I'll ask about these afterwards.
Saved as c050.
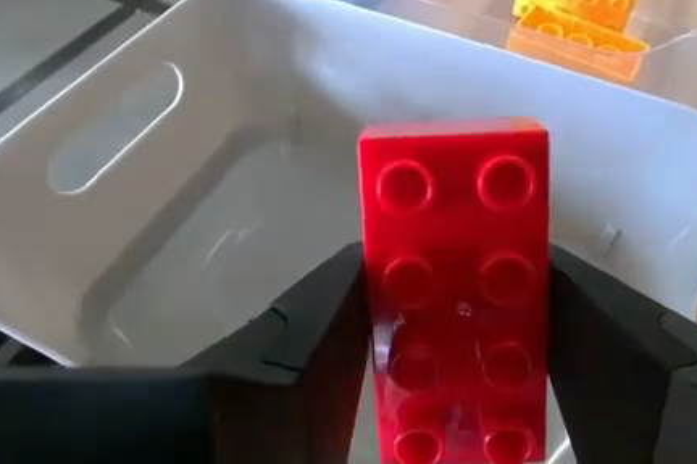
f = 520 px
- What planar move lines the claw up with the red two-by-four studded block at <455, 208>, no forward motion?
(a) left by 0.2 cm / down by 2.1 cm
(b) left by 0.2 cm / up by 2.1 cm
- (b)
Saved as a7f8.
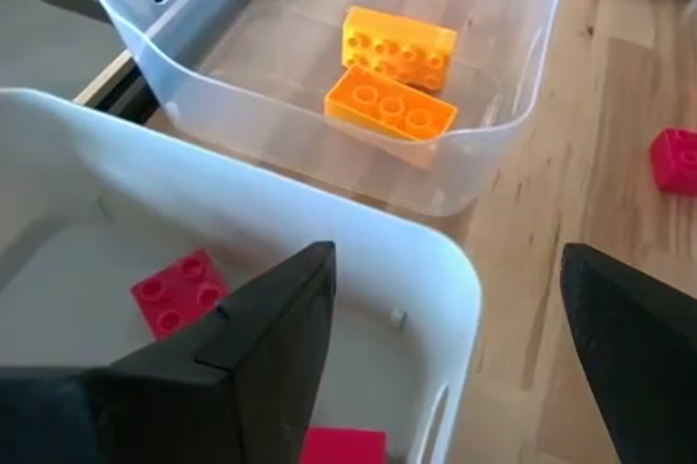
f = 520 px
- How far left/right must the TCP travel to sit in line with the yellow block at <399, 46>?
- Left by 1.7 cm.
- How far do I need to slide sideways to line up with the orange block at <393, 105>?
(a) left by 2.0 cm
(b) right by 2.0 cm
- (a)
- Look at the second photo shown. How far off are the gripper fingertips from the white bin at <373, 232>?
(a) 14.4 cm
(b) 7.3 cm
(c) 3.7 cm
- (b)
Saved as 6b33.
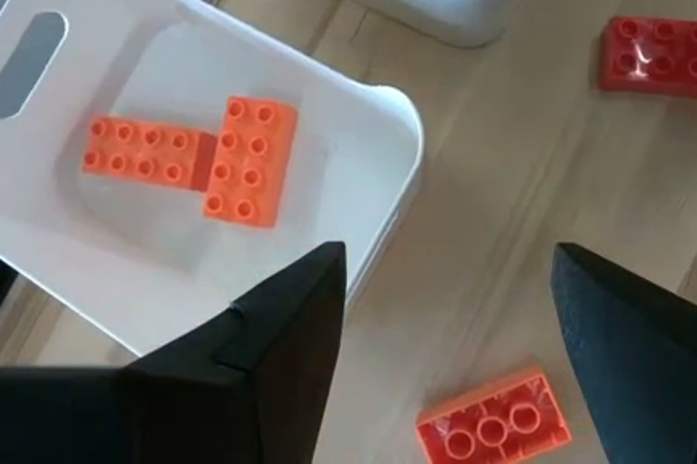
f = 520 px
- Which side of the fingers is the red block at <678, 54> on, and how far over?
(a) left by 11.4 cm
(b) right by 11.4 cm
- (b)
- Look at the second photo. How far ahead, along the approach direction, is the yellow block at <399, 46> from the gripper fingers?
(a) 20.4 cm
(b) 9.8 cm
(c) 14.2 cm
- (a)
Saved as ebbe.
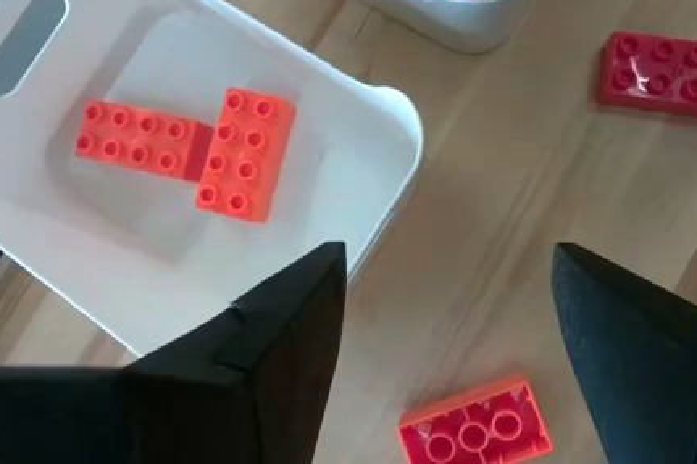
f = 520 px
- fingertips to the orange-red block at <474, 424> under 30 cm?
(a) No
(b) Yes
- (b)
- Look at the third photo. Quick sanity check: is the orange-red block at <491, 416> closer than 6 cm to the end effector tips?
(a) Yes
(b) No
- (b)
